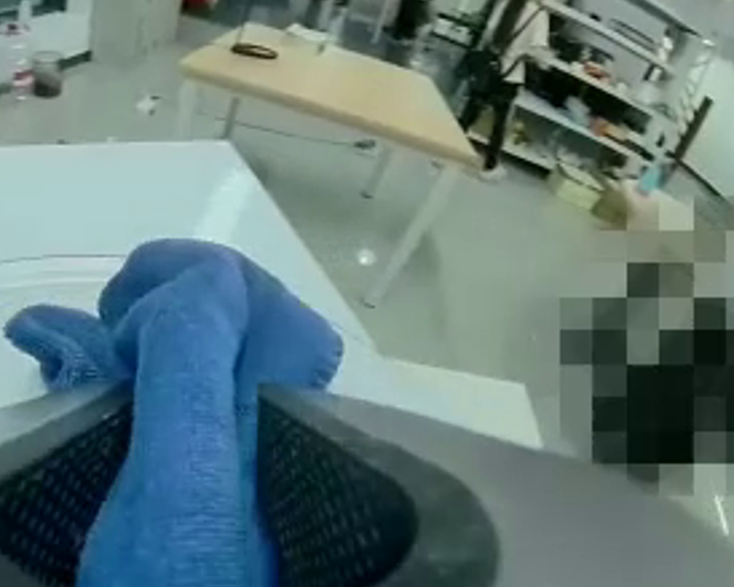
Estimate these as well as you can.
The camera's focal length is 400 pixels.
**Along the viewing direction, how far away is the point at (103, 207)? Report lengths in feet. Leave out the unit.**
0.5

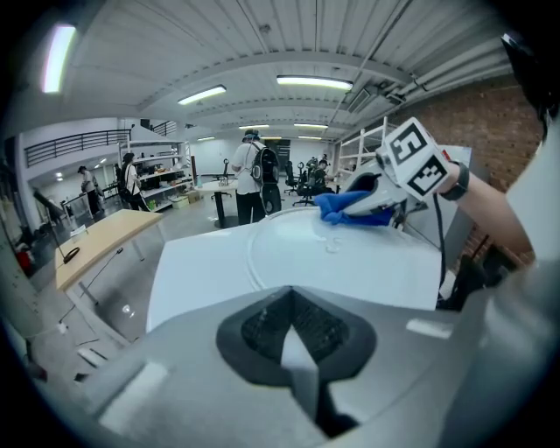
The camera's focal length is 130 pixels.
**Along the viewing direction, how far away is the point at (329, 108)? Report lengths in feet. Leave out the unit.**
8.7

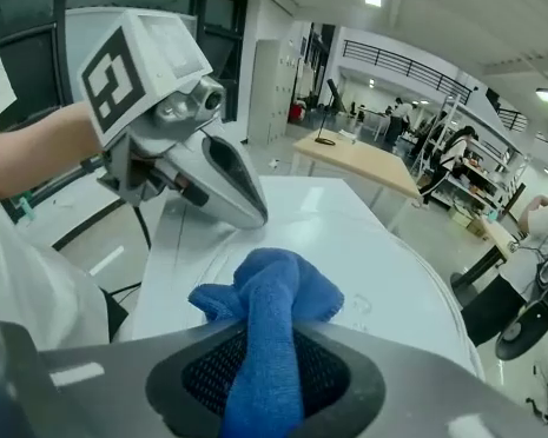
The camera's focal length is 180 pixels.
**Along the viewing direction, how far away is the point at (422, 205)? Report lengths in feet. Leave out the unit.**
8.5

